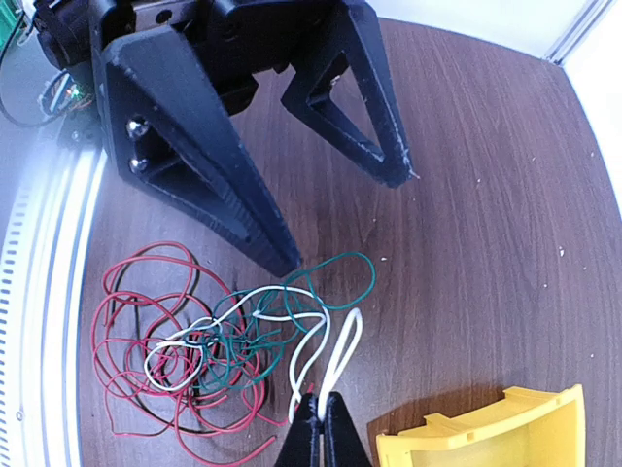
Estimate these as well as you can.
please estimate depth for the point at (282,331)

about 27.0 cm

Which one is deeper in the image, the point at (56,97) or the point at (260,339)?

the point at (56,97)

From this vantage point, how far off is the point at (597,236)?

about 33.9 cm

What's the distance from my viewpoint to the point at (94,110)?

about 30.8 cm

